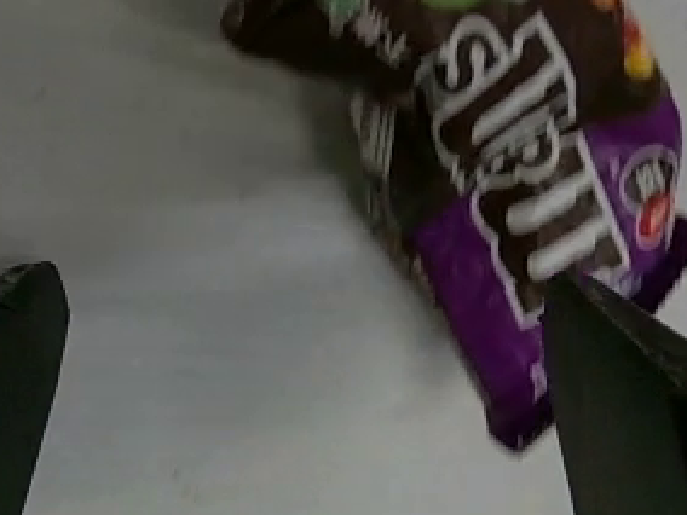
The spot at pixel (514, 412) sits 7.2 inches from the camera.
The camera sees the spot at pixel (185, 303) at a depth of 6.6 inches.
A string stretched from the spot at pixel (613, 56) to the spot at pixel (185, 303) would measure 3.3 inches.
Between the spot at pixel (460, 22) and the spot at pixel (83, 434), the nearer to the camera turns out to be the spot at pixel (460, 22).
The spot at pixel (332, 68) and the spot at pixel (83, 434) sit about 3.4 inches from each other.
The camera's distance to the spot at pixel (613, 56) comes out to 5.7 inches.
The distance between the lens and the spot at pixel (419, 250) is 6.6 inches.
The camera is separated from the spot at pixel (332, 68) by 5.1 inches.
